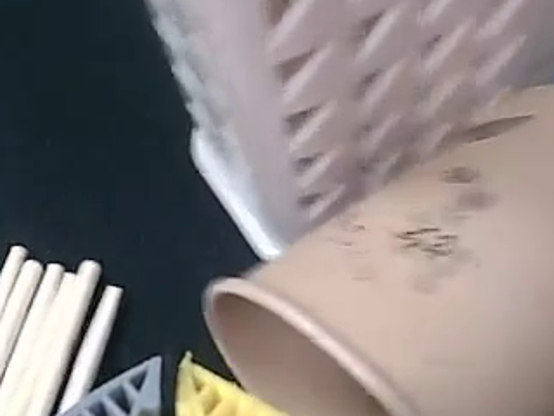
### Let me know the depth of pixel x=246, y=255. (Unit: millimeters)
226 millimeters.

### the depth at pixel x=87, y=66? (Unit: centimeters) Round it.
27 centimeters.

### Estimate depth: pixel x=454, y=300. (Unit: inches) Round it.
5 inches.

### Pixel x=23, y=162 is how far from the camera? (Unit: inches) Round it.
10 inches.

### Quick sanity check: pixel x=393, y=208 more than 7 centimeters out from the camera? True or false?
True.

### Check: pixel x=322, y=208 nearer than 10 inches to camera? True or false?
True.

